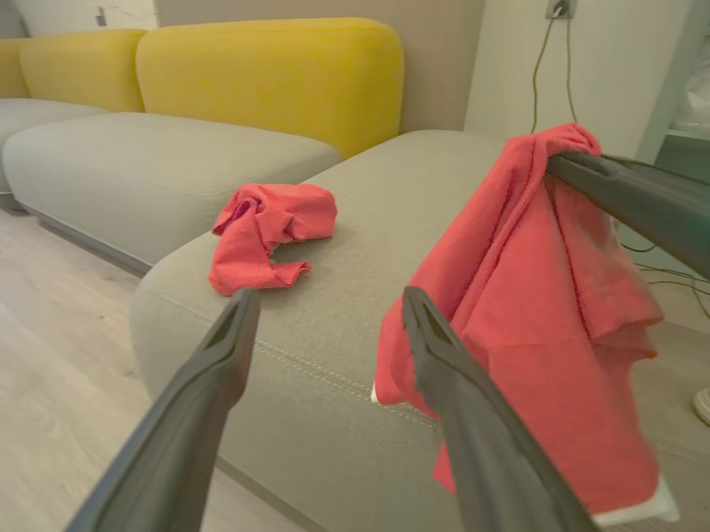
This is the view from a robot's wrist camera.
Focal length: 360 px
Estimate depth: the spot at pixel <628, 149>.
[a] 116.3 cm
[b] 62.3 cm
[a] 116.3 cm
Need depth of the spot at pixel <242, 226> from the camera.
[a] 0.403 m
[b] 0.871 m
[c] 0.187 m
[a] 0.403 m
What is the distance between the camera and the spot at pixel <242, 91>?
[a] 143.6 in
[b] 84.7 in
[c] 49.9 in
[c] 49.9 in
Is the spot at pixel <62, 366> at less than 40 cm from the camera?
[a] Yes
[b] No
[b] No
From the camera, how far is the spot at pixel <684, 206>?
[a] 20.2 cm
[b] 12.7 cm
[b] 12.7 cm
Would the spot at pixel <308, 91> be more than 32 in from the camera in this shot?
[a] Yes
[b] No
[a] Yes
